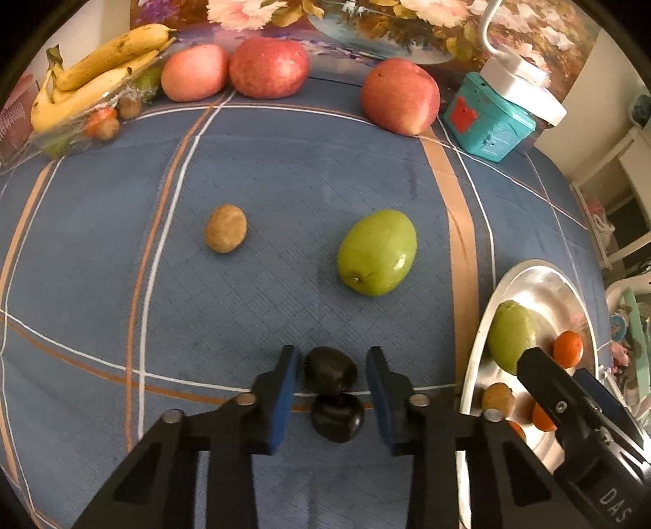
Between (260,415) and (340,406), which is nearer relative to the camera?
(260,415)

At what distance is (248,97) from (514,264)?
27.8 centimetres

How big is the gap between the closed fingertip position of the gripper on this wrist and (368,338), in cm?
2.2

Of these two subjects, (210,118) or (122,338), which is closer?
(122,338)

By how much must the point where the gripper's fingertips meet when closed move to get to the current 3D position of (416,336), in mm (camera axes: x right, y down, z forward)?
(51, -5, 8)

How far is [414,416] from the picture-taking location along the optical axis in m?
0.071

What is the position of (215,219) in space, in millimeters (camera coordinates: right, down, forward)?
(-59, -35, 117)

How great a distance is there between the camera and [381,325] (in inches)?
5.36

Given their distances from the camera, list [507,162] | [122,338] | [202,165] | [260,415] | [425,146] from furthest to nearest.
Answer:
1. [507,162]
2. [425,146]
3. [202,165]
4. [122,338]
5. [260,415]

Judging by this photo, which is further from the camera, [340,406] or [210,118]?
[210,118]

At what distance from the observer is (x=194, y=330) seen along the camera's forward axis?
11.6 cm

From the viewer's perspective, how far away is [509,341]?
0.122m

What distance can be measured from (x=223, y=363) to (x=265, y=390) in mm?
44

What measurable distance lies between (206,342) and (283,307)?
0.046m

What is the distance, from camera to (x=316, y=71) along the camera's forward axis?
202 mm

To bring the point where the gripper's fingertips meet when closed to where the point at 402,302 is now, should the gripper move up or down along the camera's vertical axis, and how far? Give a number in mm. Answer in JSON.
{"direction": "up", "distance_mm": 25}

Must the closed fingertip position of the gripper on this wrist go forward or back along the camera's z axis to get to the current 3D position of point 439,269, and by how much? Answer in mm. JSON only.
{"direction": "forward", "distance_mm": 21}

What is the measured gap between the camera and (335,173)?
0.521ft

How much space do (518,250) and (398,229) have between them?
141 mm

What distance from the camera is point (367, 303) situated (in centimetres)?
13.9

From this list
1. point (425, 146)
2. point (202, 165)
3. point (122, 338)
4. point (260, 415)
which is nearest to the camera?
point (260, 415)

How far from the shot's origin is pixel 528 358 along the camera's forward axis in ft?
0.277

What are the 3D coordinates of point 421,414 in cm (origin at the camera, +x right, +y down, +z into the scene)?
(3.0, 4.1, 6.9)

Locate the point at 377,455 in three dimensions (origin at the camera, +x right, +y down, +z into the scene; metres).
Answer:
(0.027, 0.094, 0.114)

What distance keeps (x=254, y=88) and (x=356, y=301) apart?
0.658ft

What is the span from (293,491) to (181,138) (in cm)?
25.1

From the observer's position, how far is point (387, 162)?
172 millimetres
